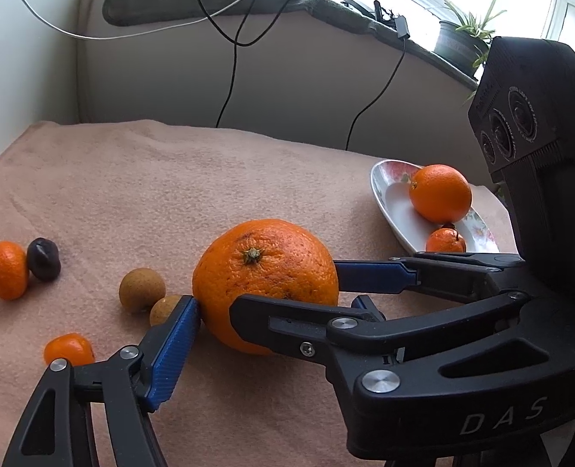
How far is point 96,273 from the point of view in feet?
0.425

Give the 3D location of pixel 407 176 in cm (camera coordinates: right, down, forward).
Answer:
(14.0, -6.5, 28.0)

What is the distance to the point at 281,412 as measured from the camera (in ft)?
0.365

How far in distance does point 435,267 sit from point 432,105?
0.482 meters

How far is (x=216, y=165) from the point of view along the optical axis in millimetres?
227

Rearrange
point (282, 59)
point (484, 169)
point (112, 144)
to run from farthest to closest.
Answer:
point (484, 169) > point (282, 59) > point (112, 144)

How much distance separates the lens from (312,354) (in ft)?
0.226

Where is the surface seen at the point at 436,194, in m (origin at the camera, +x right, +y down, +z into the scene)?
(0.148, -0.038, 0.230)

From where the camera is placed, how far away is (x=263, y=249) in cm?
11.3

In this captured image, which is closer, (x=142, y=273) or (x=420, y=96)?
(x=142, y=273)

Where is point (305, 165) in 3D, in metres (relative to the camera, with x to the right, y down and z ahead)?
(0.020, -0.071, 0.270)

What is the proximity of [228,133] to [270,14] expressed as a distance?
0.677 feet

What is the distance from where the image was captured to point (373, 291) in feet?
0.464

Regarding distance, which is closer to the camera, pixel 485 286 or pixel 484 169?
pixel 485 286

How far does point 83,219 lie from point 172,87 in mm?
285

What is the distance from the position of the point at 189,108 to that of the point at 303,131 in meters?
0.198

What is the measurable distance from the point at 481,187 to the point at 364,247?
42.7 centimetres

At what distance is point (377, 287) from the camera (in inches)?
5.51

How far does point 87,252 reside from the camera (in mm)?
136

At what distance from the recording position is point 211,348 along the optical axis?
0.411 ft

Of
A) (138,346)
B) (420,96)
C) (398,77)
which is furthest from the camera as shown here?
(420,96)

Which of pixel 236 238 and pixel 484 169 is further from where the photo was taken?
pixel 484 169

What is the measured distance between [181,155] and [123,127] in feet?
0.305
